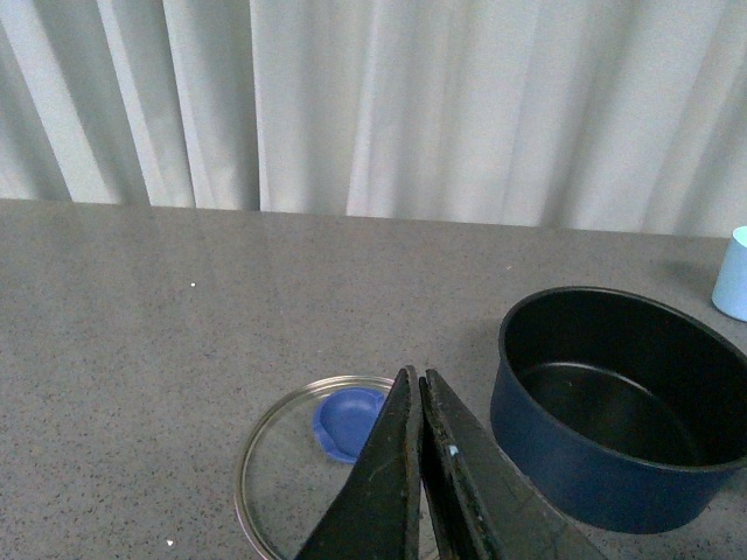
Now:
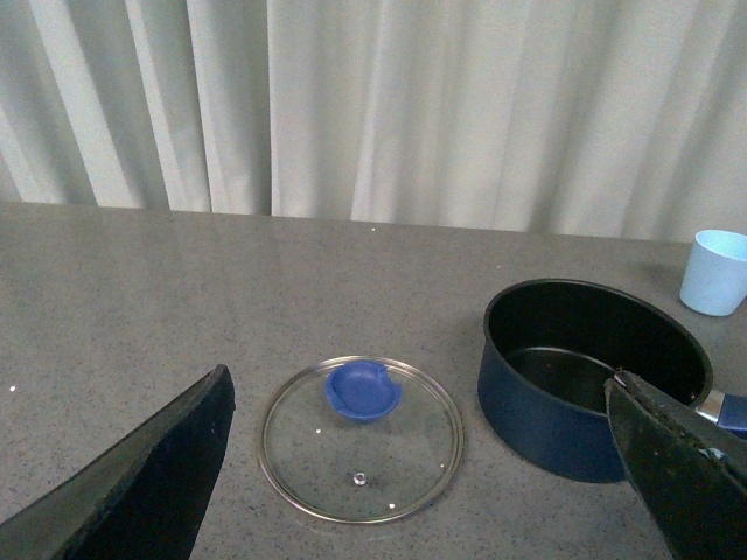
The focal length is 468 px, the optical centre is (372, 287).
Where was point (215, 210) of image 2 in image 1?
[198, 205]
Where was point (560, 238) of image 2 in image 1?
[576, 233]
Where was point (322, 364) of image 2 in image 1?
[312, 386]
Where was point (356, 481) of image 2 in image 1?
hidden
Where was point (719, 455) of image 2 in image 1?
on the gripper
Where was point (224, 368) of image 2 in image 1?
on the gripper
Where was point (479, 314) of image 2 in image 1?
[489, 323]
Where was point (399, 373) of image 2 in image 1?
hidden
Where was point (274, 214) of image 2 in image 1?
[263, 208]
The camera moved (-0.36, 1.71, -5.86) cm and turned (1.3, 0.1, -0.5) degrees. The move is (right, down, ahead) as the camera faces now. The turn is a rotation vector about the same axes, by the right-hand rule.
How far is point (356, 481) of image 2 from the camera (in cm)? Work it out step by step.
Match in image 1: hidden, so can't triangulate
Depth by eye: about 34.6 cm
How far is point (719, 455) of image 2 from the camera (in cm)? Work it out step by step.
Match in image 1: it moves with the camera, so can't triangulate
Depth by eye: about 7.2 cm
